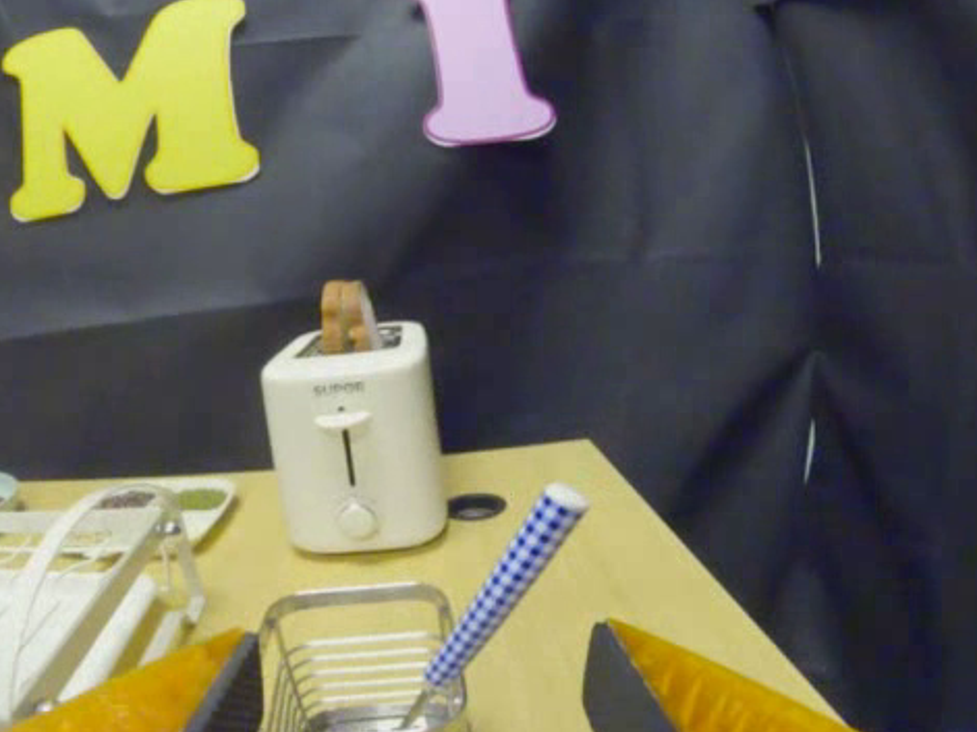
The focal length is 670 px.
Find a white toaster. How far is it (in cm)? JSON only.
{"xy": [351, 411], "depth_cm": 45.9}
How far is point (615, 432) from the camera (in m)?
0.85
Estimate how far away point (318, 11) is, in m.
0.73
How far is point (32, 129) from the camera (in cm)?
70.6
